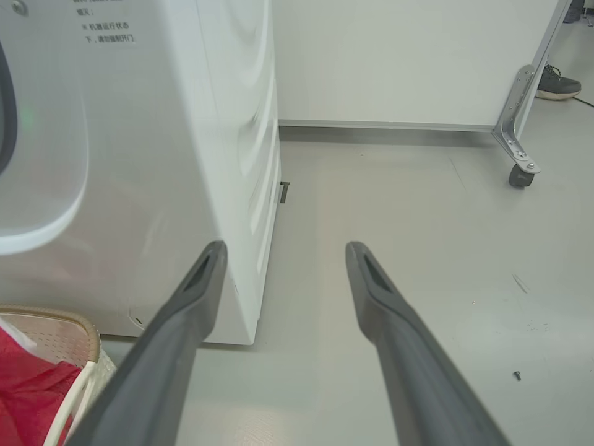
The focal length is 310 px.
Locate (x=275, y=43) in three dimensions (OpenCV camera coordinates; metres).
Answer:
(-0.051, -0.416, 0.729)

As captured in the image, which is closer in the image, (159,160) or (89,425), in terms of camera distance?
(89,425)

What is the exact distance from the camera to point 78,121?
0.223 m

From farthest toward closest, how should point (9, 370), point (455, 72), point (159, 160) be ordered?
point (455, 72) > point (9, 370) > point (159, 160)

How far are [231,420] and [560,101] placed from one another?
148.4 centimetres

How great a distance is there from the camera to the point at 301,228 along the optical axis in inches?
26.74

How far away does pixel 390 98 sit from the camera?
806 millimetres

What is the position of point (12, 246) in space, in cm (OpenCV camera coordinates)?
(-31.3, 2.4, 30.6)

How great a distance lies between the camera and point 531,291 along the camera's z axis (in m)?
0.560

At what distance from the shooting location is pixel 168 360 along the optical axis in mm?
65

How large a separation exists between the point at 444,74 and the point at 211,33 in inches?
27.33

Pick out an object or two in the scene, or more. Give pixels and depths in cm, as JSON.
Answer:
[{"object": "washing machine", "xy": [156, 155], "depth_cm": 22.3}, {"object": "caster leg", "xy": [517, 173], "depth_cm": 76.2}]

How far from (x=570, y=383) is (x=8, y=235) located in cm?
76.1

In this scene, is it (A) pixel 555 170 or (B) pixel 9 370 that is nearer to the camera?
(B) pixel 9 370

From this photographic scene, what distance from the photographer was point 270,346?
0.475 metres

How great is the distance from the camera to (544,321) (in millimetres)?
515

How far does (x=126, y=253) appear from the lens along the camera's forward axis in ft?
0.987

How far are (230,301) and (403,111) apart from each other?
69.9 centimetres
